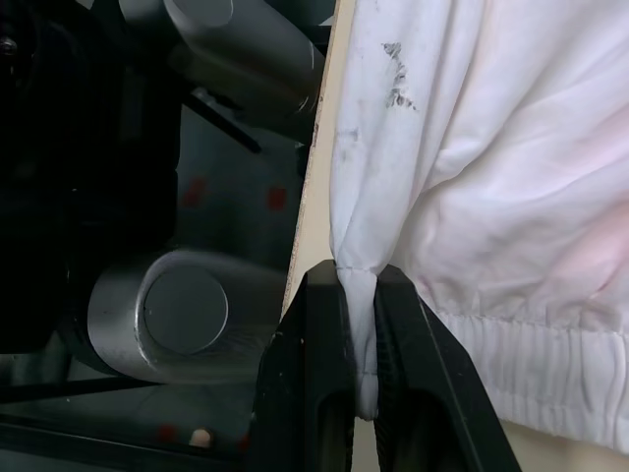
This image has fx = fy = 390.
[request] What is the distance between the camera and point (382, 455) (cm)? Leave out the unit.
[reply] 7.0
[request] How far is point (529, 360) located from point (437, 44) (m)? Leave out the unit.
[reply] 0.076
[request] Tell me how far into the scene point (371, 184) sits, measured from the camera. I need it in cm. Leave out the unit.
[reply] 7.9
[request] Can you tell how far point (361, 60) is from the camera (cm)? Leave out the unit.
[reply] 8.3
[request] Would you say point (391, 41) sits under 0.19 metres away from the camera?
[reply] Yes.
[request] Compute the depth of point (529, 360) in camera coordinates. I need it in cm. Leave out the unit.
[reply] 9.1
